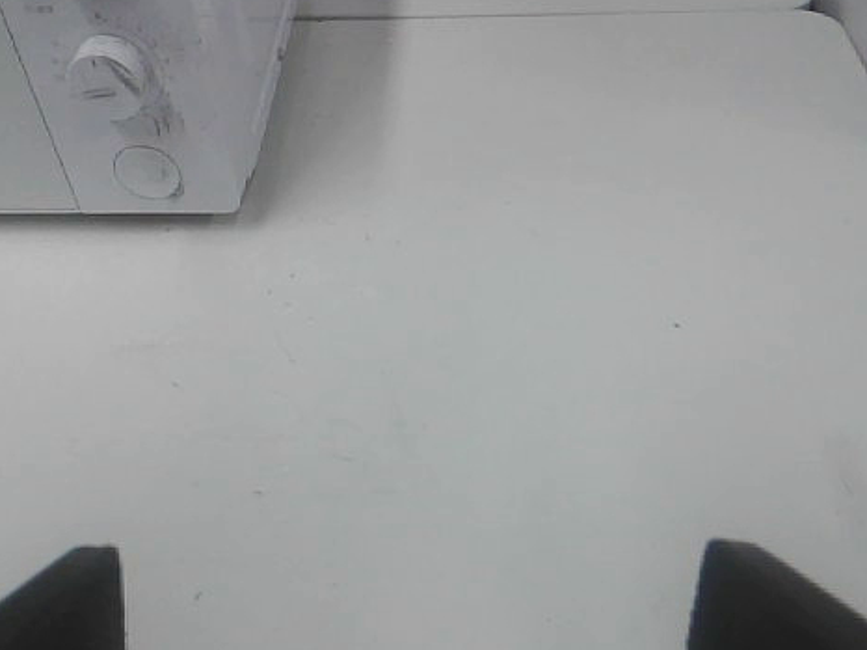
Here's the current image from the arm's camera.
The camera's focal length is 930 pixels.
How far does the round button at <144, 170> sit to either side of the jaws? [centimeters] Left 13.4 centimeters
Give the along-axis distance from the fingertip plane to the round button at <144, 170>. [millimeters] About 415 millimeters
